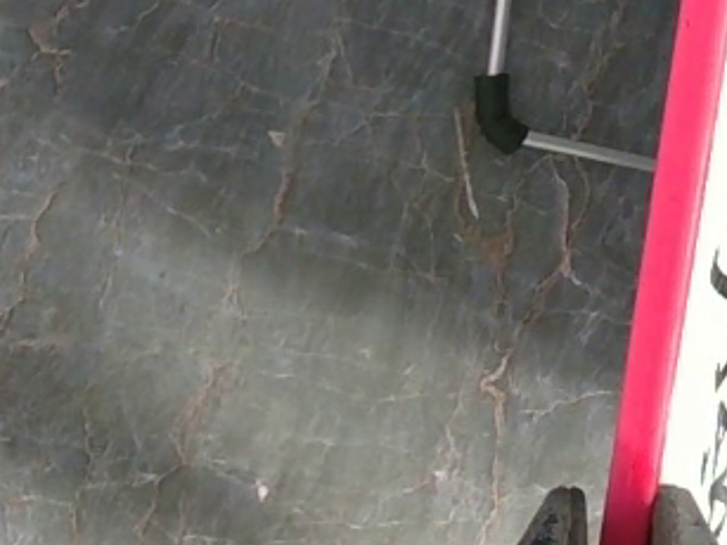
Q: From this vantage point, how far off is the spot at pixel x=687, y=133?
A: Its depth is about 4.8in.
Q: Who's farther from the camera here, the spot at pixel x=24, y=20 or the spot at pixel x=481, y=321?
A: The spot at pixel x=481, y=321 is the more distant one.
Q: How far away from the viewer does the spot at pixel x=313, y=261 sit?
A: 12.8in.
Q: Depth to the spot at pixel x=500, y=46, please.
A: It's roughly 13.1in from the lens.
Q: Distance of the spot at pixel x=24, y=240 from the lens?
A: Roughly 11.8in.
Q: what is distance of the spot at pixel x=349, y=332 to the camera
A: I'd estimate 13.0in.
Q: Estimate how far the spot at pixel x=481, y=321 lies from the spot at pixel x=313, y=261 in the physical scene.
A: The distance is about 2.4in.
